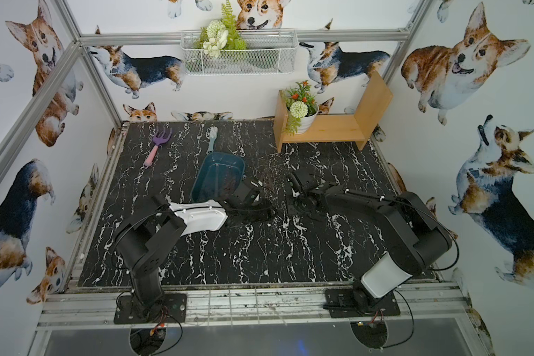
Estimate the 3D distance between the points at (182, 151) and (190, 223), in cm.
62.3
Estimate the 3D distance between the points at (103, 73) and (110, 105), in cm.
14.8
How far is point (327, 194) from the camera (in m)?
0.657
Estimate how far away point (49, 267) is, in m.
0.786
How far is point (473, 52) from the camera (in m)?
0.733
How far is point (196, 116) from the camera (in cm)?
126.2
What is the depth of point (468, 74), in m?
0.751
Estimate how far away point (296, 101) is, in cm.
98.3
